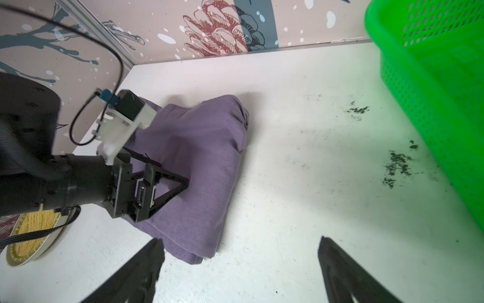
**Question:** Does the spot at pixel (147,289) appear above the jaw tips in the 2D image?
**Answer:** No.

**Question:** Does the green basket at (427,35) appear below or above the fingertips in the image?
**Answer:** Above.

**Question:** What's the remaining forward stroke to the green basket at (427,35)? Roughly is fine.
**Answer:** Approx. 22 cm.

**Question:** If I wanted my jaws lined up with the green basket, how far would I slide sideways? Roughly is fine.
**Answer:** Right by 26 cm.

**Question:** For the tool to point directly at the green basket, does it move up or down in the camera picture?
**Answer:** Up.

